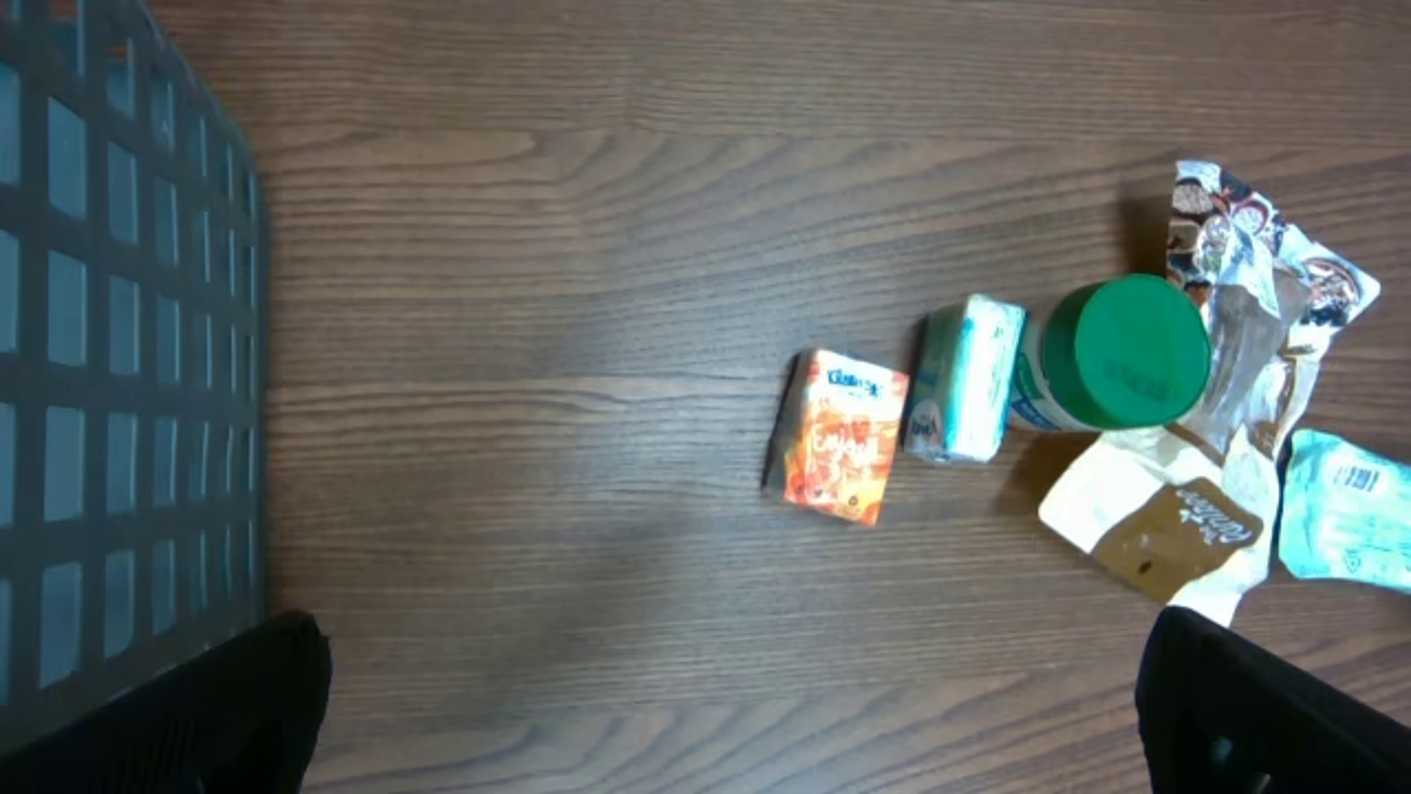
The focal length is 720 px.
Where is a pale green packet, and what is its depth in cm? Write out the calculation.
Position in the image: (1345, 532)
Endpoints: (1342, 578), (1358, 449)
Size in the image = sqrt((1358 - 1342)^2 + (578 - 449)^2) = 130 px
Actual size: about 6.9 cm
Distance from the camera = focal length * actual size / size in the image = 720 * 6.9 / 130 = 38.2 cm
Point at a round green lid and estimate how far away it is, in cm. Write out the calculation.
Position in the image: (1125, 334)
Endpoints: (1049, 376), (1204, 334)
Size in the image = sqrt((1204 - 1049)^2 + (376 - 334)^2) = 161 px
Actual size: about 6.9 cm
Distance from the camera = focal length * actual size / size in the image = 720 * 6.9 / 161 = 30.9 cm
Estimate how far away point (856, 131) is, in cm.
37.9
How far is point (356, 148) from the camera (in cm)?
33.9
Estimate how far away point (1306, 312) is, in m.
0.382
